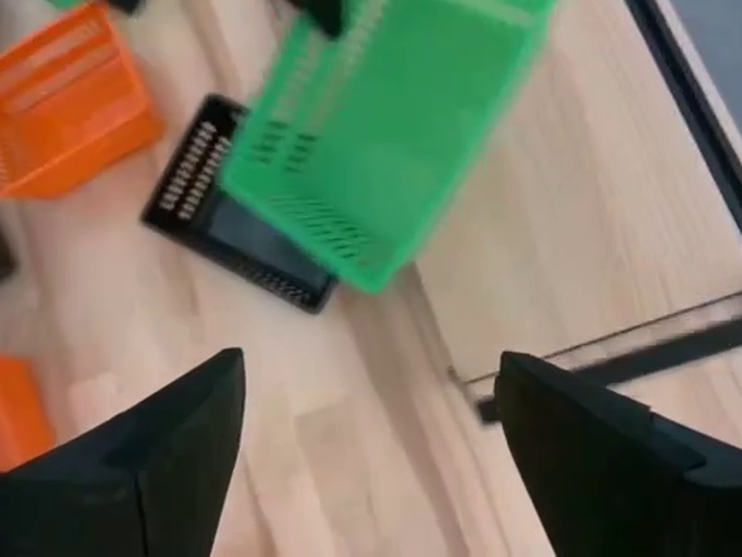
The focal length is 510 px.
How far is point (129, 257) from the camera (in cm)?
43.3
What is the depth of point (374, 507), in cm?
37.5
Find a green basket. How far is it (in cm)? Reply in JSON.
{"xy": [380, 123], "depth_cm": 28.0}
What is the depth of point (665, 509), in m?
0.06
